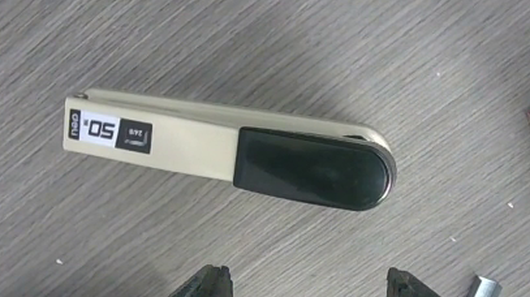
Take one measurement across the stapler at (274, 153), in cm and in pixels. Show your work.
True size ≈ 14.3 cm
Endpoints: (65, 119), (395, 174)
Size in pixels = √((395 - 65)² + (174 - 119)²) = 335 px
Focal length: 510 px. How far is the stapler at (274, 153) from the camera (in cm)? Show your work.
Depth = focal length · true size / size in pixels = 510 · 14.3 / 335 = 21.8 cm
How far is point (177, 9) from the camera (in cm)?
24.0
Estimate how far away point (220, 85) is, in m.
0.249
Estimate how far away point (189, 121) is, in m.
0.209
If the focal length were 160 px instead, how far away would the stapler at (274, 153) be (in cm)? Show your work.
Depth = focal length · true size / size in pixels = 160 · 14.3 / 335 = 6.8 cm
